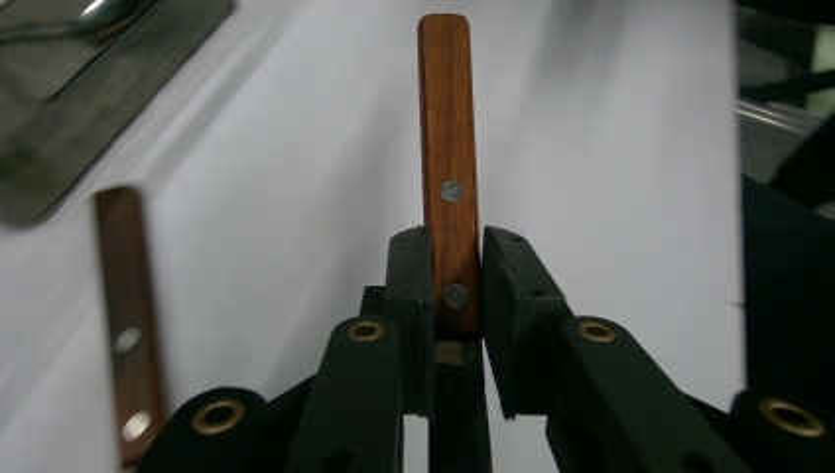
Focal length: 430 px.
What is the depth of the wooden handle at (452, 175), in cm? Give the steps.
Actual size ≈ 1.2 cm
Opposite edges: (424, 177), (476, 175)
Size in the image = sqrt((476 - 424)^2 + (177 - 175)^2) = 52 px
Depth = focal length * actual size / size in the image = 430 * 1.2 / 52 = 9.9 cm
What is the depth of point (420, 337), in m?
0.074
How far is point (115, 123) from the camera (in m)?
0.173
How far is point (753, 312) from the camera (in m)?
0.264
